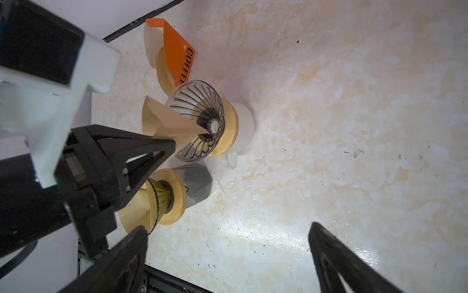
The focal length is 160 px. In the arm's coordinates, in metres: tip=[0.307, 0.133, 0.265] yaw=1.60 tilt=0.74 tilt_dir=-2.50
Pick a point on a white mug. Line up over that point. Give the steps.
White mug: pixel (239, 147)
Spot straight below the gripper: (286, 180)
Error right in the picture ≈ -0.088 m
Error up in the picture ≈ 0.064 m
Picture right, in the arm's axes = (cos(yaw), sin(yaw)) = (cos(1.60), sin(1.60)) = (-0.029, 1.000)
Picture up, in the arm's axes = (-sin(yaw), cos(yaw)) = (-1.000, -0.029)
Move = error right · picture right + error up · picture up = -0.088 · (-0.029, 1.000) + 0.064 · (-1.000, -0.029) = (-0.061, -0.090) m
New position = tip + move = (0.307, 0.133) + (-0.061, -0.090) = (0.246, 0.043) m
Distance to move = √((-0.061)² + (-0.090)²) = 0.109 m
Lined up already (within 0.02 m)? 0.109 ≥ 0.02, so no
